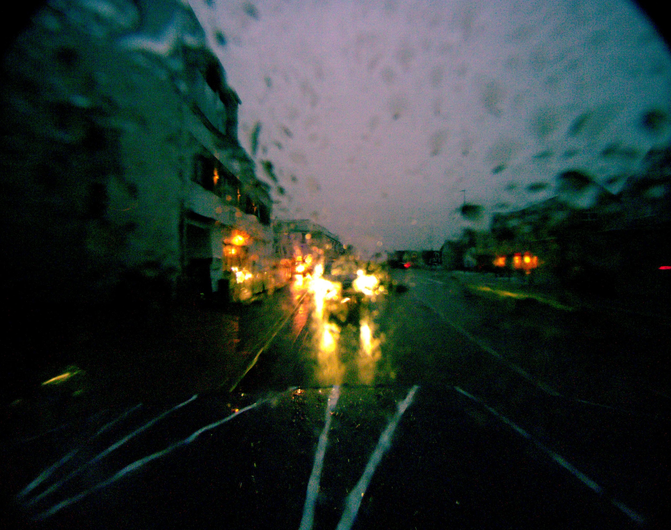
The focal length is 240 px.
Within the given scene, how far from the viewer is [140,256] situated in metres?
7.67

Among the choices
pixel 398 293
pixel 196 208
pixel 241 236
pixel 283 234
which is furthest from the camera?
pixel 283 234

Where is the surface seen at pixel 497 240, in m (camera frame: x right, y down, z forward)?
(31.62, -5.42, 46.32)

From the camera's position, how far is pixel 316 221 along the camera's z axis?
204 feet

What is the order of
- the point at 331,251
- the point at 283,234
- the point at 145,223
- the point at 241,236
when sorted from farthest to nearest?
the point at 331,251, the point at 283,234, the point at 241,236, the point at 145,223

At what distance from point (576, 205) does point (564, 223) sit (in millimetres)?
2753

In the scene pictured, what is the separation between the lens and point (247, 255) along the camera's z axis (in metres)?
15.6

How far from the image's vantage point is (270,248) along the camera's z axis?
21.1 meters

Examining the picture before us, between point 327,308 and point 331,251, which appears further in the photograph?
point 331,251

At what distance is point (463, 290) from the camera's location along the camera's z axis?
12.8 meters

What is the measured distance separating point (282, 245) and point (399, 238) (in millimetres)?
49644

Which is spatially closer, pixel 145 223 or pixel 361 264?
pixel 145 223

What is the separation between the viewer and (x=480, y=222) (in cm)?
5291

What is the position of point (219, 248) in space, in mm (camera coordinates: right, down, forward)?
(-5513, -908, 11025)

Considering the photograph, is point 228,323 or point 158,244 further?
point 158,244

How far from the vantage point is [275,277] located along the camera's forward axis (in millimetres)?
12875

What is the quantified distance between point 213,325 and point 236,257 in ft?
25.7

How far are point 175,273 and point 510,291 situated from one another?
45.2 ft

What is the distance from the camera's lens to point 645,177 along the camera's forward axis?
4.80 meters

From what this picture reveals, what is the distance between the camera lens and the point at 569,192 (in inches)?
1417

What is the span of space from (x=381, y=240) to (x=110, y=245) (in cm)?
1155

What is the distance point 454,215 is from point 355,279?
786 inches

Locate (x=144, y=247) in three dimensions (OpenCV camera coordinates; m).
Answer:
(-6.22, -0.64, 7.64)
